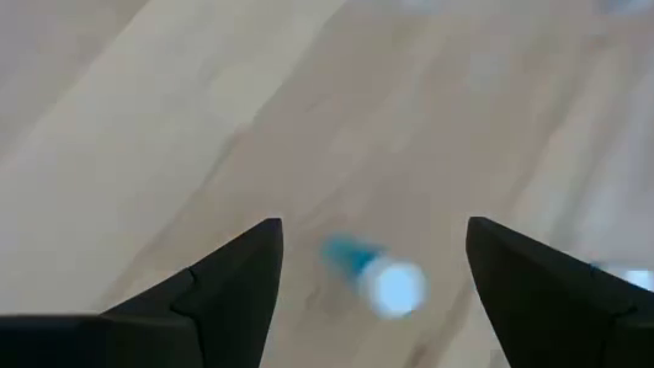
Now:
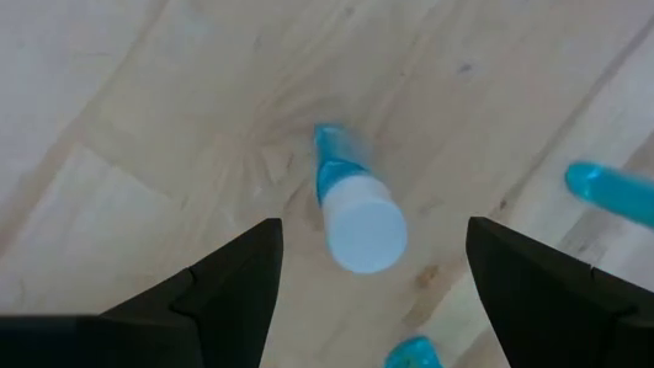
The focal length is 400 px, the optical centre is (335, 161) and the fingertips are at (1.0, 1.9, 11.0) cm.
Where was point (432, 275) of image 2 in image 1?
[423, 352]
